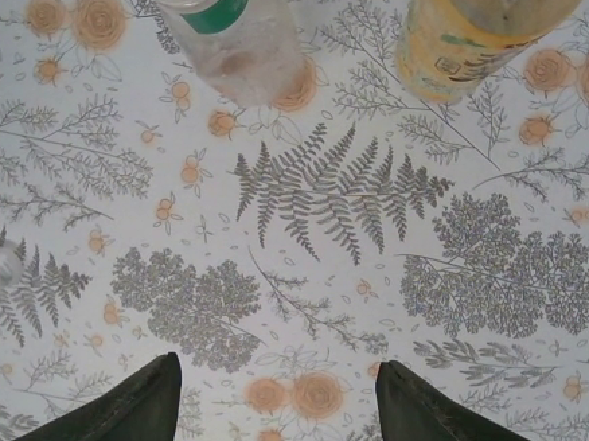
### Looking across the image horizontally, which side of the green-and-white label at <225, 12> are the gripper fingers on?
Right.

### Would the fingertips go beyond being level with the green-and-white label at <225, 12> if the gripper moved 20 cm the way it points?
Yep.

